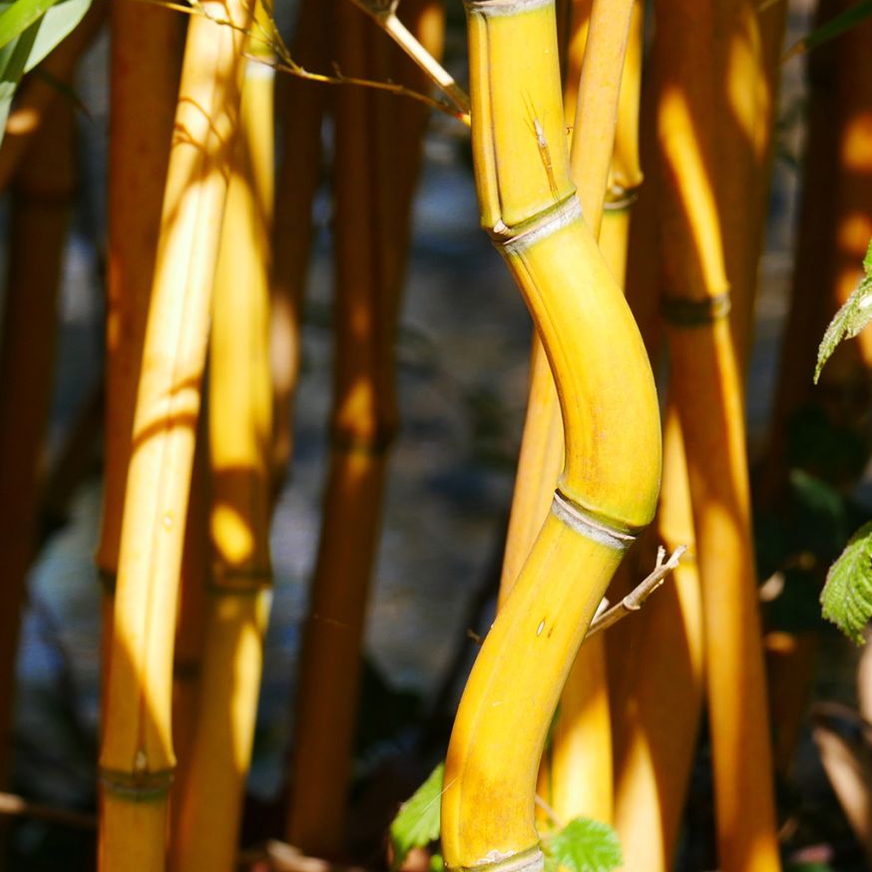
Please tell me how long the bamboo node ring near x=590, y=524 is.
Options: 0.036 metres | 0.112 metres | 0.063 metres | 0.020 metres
0.036 metres
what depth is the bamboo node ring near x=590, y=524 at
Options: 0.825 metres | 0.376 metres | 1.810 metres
0.825 metres
